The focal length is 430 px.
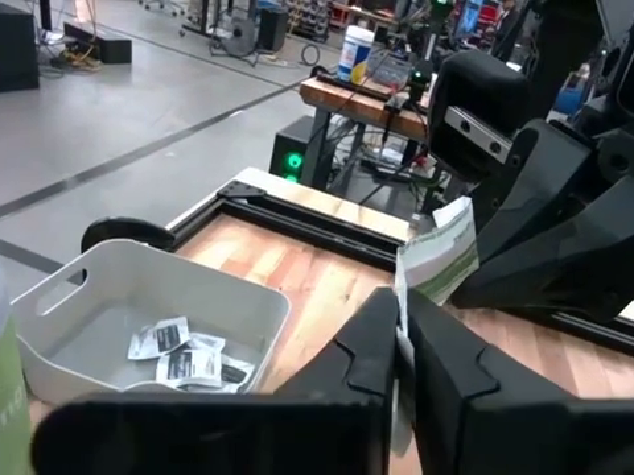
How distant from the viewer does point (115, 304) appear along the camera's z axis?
46.1 cm

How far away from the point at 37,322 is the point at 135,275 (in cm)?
9.8

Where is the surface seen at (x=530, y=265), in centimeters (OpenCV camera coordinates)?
(7.2, 1.0, 13.8)

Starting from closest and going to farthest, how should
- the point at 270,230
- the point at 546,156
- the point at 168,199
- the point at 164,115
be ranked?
the point at 546,156 → the point at 270,230 → the point at 168,199 → the point at 164,115

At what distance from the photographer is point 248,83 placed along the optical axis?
15.013ft

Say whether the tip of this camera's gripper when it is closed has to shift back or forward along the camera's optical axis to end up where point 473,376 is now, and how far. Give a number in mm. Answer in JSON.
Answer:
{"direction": "back", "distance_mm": 46}

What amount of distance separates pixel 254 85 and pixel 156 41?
4.518ft

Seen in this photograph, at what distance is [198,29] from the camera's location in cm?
539.3

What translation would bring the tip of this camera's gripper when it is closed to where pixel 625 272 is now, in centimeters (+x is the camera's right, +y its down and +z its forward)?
(9.3, -0.7, 4.0)

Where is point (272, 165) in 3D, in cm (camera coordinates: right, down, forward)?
(-21.7, -36.2, 219.2)

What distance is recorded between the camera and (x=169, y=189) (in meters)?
2.445

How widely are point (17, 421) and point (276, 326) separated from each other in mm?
222

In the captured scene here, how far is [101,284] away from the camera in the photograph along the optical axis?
0.440m

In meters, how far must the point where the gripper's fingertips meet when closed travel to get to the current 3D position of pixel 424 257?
0.017

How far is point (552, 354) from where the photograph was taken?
1.814 ft

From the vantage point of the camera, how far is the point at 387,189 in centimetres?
282.0

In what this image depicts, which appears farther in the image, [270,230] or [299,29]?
[299,29]

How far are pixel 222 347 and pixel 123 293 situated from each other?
120mm

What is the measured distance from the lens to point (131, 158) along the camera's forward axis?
104.17 inches

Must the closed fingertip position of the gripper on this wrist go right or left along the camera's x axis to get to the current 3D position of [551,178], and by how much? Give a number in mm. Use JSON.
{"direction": "right", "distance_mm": 68}

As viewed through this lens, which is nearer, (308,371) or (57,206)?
(308,371)

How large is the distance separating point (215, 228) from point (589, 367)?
55.9 cm

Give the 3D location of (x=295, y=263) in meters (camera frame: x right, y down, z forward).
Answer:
(-0.029, 0.036, 0.612)

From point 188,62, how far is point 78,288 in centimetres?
480.1

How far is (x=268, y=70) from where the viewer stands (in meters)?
5.162

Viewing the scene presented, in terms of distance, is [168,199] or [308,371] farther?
[168,199]

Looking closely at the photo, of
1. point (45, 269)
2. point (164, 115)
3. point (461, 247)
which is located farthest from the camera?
point (164, 115)
